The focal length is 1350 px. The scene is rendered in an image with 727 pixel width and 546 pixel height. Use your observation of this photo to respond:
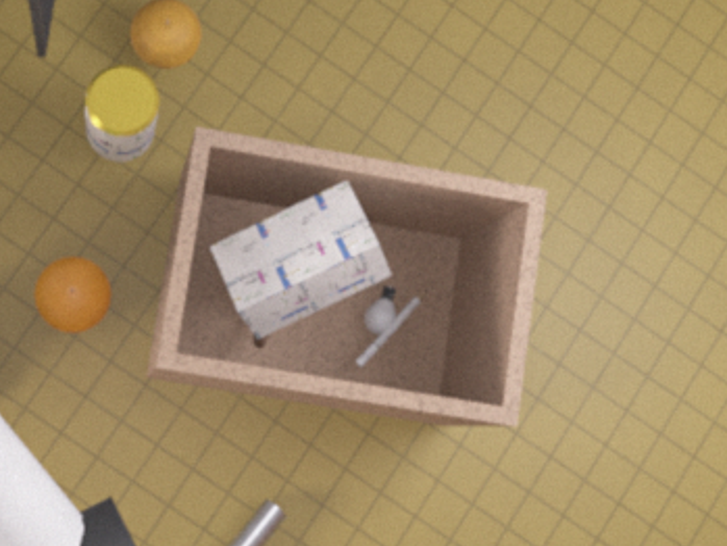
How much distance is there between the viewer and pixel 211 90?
4.363ft

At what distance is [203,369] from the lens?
107.8 centimetres

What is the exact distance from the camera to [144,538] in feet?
4.161

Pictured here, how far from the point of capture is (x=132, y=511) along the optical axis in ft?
4.163
